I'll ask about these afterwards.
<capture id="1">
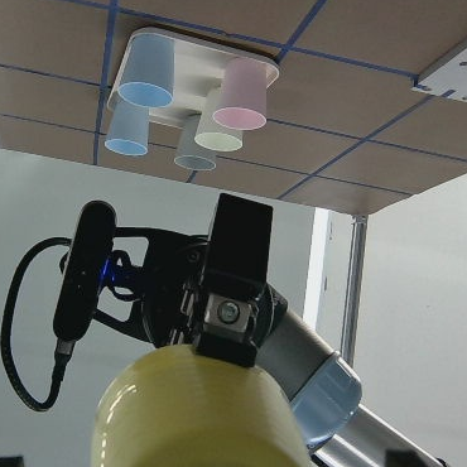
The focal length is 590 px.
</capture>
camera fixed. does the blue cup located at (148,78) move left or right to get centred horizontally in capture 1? right
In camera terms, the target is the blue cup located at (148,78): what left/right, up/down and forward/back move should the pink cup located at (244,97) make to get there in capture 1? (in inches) left by 5.2 / up by 0.6 / back by 1.3
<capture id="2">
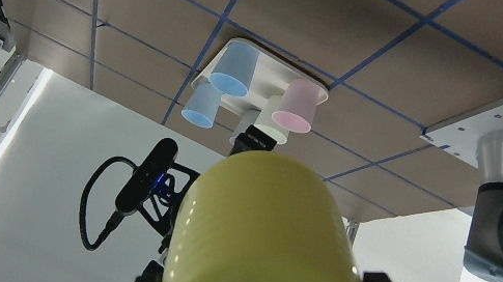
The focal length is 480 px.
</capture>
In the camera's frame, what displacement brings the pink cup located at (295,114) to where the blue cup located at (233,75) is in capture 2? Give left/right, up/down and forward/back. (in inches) left by 4.4 / up by 2.7 / back by 1.1
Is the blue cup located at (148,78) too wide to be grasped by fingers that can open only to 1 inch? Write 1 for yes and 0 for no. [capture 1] 1
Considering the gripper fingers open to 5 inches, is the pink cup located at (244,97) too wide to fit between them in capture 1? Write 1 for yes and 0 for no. 0
